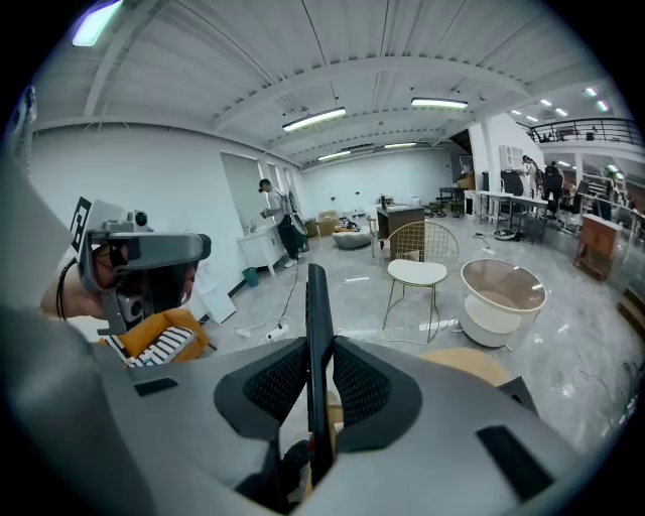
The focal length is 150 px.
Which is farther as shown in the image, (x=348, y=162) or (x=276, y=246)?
(x=348, y=162)

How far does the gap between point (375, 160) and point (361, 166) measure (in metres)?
0.59

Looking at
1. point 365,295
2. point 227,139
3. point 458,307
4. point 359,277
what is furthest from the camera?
point 227,139

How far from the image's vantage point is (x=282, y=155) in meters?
4.01

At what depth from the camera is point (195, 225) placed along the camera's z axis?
1701 mm

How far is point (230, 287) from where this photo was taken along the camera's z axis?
2.19 m

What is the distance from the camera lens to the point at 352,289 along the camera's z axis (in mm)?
1756

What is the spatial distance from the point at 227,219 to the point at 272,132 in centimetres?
233.3

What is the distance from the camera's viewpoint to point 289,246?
9.615 feet

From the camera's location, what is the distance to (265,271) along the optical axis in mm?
2879

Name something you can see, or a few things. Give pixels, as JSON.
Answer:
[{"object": "slab", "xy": [318, 323]}]

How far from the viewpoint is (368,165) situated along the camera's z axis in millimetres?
4990

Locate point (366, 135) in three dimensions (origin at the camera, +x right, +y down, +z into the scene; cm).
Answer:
(135.3, -398.5, 392.4)

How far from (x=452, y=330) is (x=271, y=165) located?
202.20 inches

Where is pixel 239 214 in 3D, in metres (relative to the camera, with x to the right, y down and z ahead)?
(-1.605, -0.891, 2.611)

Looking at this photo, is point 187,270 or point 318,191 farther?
point 318,191

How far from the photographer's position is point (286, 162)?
4551 mm

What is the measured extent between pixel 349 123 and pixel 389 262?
338.9 cm
